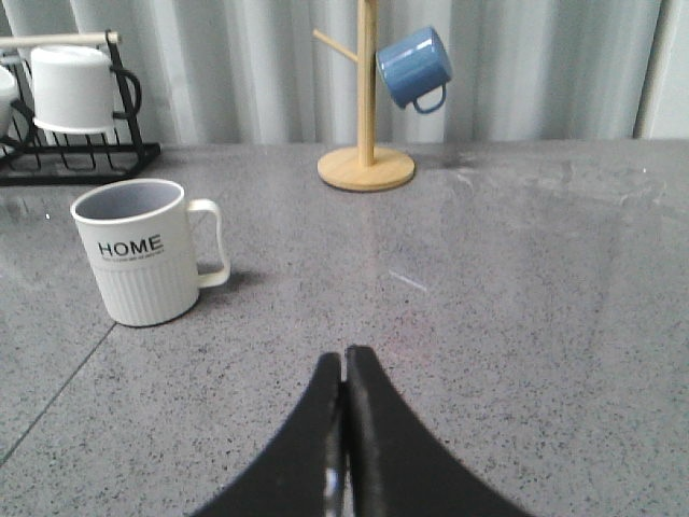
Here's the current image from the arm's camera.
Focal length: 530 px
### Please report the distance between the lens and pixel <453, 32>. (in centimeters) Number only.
74.0

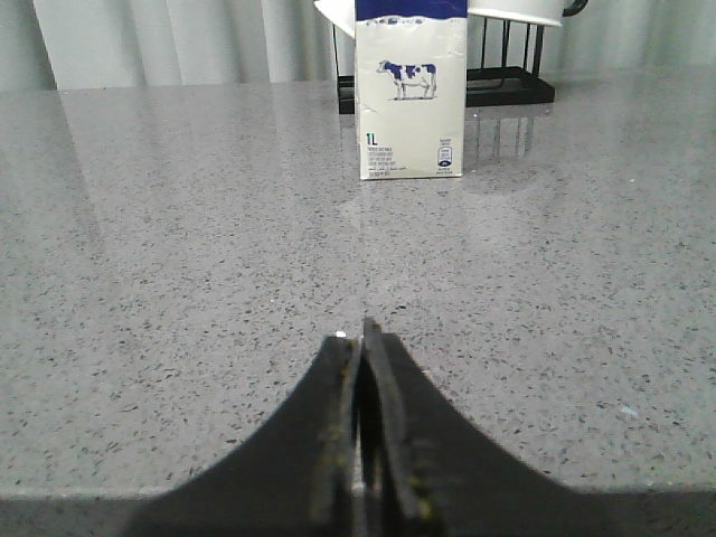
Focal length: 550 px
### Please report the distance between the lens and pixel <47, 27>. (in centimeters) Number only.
69.7

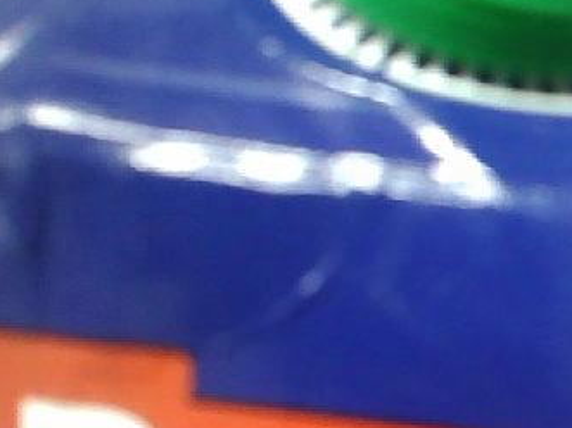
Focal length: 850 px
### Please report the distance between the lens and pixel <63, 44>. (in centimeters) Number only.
5.0

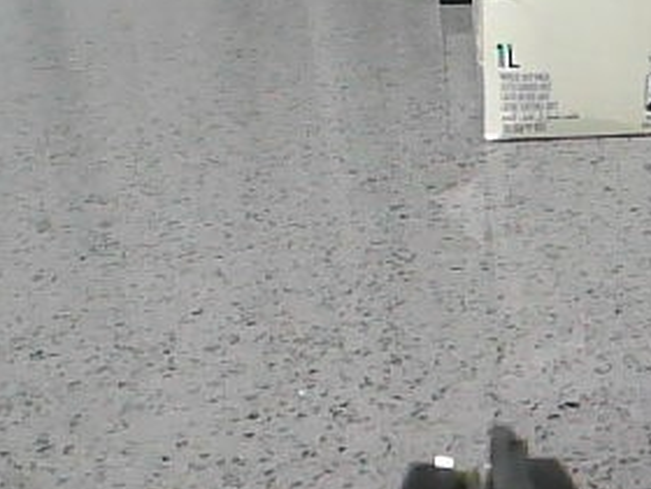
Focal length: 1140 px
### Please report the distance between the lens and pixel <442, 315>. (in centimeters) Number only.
29.4

